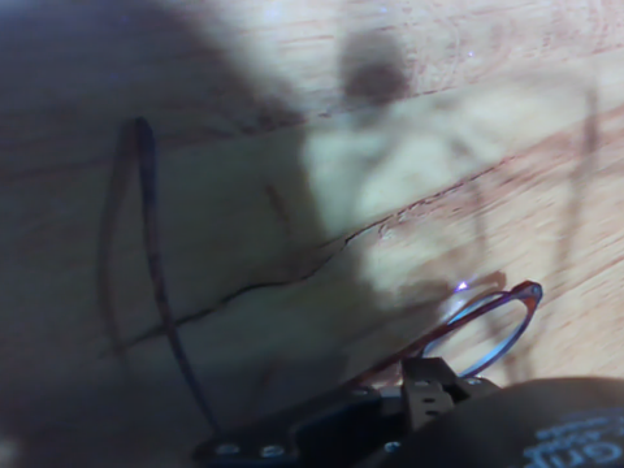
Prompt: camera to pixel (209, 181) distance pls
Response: roughly 18.8 centimeters

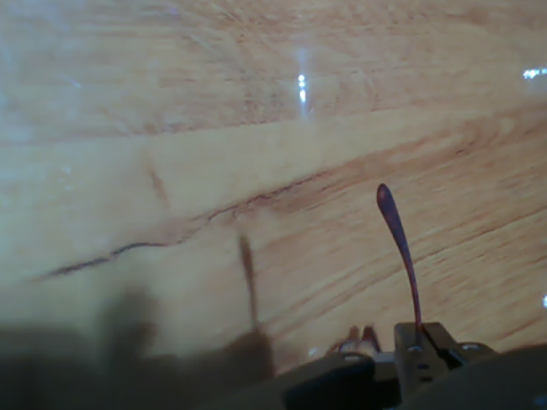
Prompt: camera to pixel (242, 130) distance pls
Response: roughly 32.3 centimeters

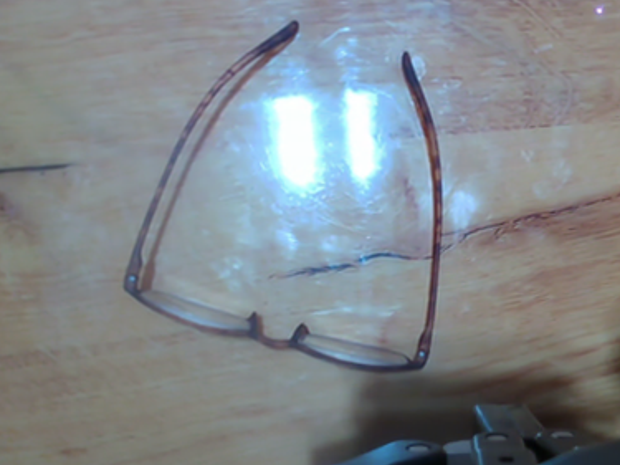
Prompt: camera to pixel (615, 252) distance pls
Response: roughly 33.1 centimeters

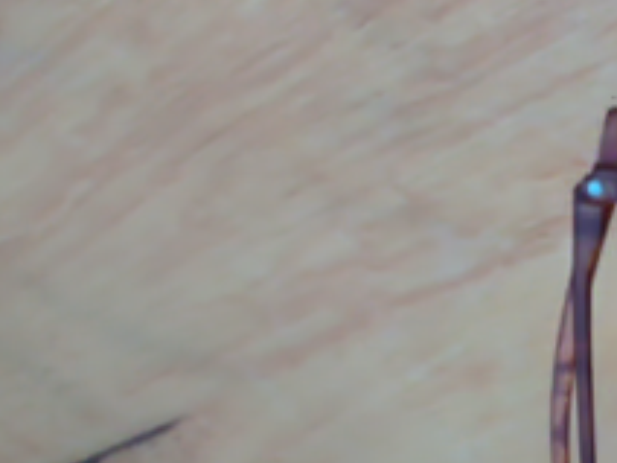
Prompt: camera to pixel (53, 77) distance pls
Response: roughly 30.8 centimeters

